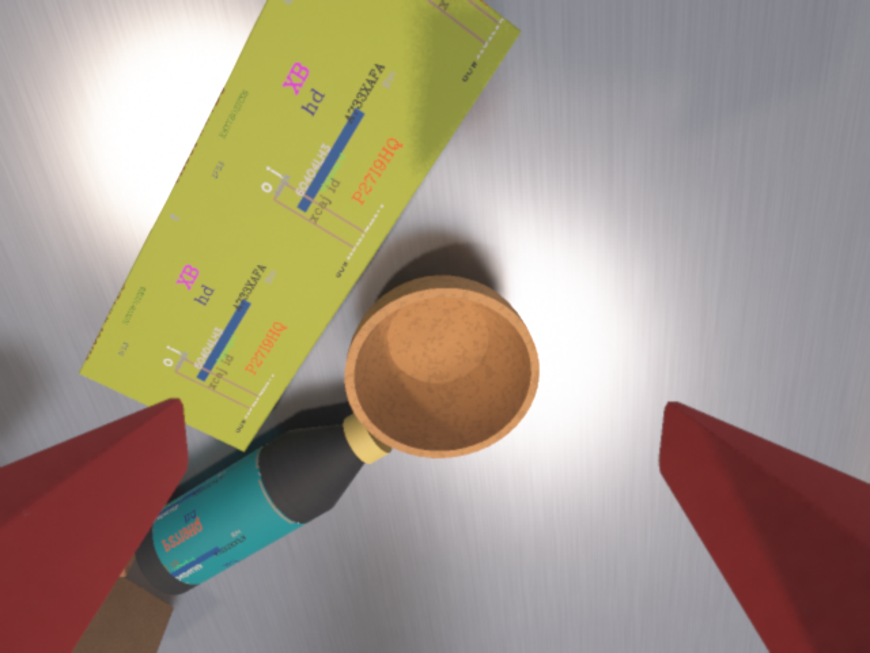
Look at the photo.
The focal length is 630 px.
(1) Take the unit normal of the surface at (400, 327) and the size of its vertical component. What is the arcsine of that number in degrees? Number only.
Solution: 90
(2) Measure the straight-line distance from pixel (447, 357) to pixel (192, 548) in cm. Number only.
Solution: 18.4
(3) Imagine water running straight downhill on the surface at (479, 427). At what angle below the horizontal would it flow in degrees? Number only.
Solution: 84
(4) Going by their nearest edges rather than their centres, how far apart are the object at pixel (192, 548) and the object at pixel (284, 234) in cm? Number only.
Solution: 1.0
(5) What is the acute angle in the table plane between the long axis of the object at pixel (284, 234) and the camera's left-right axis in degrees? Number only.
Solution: 56
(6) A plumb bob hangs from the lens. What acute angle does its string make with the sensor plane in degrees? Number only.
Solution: 64
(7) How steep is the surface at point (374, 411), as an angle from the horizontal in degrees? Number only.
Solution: 84
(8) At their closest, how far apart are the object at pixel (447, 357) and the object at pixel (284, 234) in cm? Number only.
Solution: 1.3
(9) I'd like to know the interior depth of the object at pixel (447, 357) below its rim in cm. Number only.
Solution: 4.5
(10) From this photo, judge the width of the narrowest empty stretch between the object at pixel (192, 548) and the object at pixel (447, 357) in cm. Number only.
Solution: 0.6
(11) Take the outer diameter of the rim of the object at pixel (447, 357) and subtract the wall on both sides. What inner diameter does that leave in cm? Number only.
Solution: 9.2
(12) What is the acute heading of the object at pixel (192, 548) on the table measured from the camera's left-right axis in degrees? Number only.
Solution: 33
